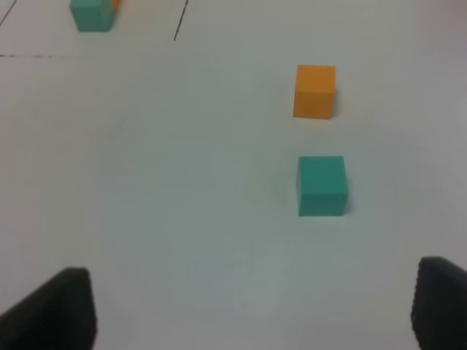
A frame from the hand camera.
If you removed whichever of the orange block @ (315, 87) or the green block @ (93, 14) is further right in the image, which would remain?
The green block.
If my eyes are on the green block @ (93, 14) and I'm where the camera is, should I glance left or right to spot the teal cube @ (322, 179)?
Right.
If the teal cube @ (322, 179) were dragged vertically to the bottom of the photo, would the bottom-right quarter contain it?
Yes.
